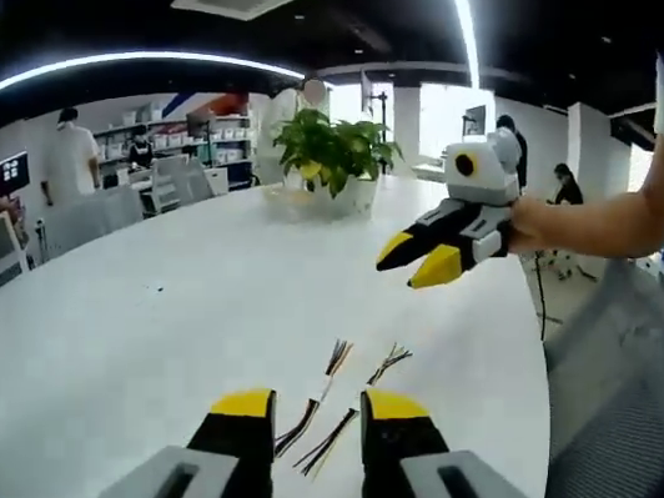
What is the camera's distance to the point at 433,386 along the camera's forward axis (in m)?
0.236

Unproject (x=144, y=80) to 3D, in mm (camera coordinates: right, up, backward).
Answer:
(-3294, 3141, -3091)

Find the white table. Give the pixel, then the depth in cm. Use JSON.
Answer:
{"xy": [162, 308], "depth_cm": 34.0}

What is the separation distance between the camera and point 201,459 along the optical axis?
43 mm

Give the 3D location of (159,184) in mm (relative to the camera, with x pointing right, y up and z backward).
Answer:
(-1807, 723, -2294)

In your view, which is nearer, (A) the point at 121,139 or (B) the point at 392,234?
(B) the point at 392,234

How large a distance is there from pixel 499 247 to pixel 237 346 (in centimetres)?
30.9

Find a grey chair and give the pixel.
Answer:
(629, 421)

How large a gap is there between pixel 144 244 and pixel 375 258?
61.2cm

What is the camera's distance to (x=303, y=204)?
80.0 cm

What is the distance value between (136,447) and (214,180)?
10.329 feet

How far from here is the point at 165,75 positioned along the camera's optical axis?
10.935ft

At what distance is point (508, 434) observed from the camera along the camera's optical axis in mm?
163

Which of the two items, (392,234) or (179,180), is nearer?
(392,234)

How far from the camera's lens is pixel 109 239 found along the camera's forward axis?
65.5 cm

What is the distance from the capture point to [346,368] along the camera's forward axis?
0.861 feet

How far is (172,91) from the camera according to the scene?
3.698m

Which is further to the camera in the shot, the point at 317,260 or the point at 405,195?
the point at 405,195

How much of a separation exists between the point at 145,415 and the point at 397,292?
0.385 metres

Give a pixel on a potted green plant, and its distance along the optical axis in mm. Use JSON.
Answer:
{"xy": [333, 149], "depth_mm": 702}
